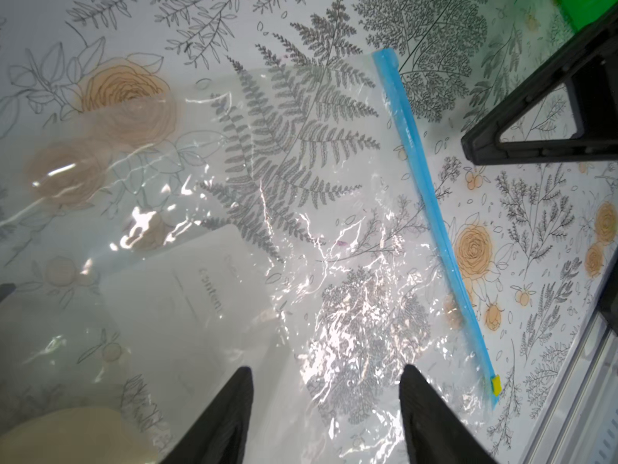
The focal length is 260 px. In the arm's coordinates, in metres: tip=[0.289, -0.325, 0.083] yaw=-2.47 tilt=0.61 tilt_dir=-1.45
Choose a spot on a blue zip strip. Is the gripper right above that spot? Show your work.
Blue zip strip: pixel (386, 62)
Spot straight below the gripper: (286, 325)
Error right in the picture ≈ 0.066 m
Error up in the picture ≈ 0.158 m
Picture right, in the arm's axes = (cos(yaw), sin(yaw)) = (cos(-2.47), sin(-2.47)) = (-0.783, -0.622)
Picture up, in the arm's axes = (-sin(yaw), cos(yaw)) = (0.622, -0.783)
Move = error right · picture right + error up · picture up = 0.066 · (-0.783, -0.622) + 0.158 · (0.622, -0.783) = (0.047, -0.165) m
New position = tip + move = (0.289, -0.325) + (0.047, -0.165) = (0.336, -0.490) m
Distance to move = √(0.047² + (-0.165)²) = 0.172 m
Lined up (within 0.02 m)? 0.172 ≥ 0.02, so no
